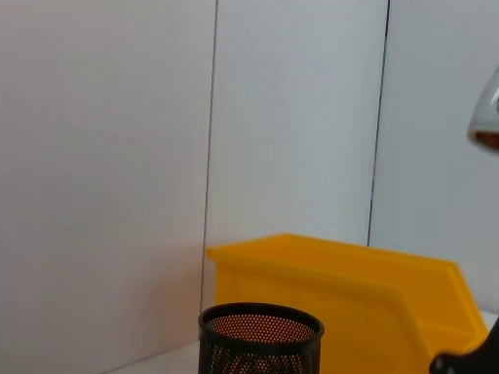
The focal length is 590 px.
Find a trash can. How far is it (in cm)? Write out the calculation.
Location: (259, 348)
Endpoints: (200, 363), (318, 366)
Apparent span = sqrt((318 - 200)^2 + (366 - 363)^2) = 118 px
Real span ≈ 7.3 cm
Distance = focal length * real span / apparent span = 590 * 7.3 / 118 = 36.5 cm
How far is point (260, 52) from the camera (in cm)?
64.9
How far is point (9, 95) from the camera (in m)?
0.42
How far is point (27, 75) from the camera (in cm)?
42.7
